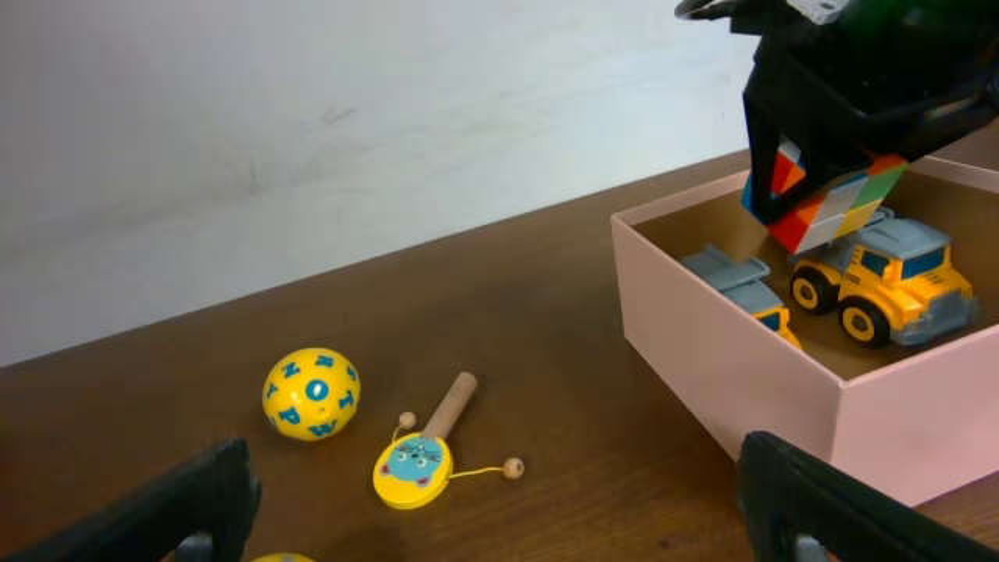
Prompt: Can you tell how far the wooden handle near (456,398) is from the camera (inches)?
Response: 13.8

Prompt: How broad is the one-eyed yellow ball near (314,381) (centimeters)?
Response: 6.1

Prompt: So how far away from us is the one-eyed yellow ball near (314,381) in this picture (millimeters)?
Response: 331

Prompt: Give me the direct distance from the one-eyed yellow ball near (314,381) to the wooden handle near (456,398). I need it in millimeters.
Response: 95

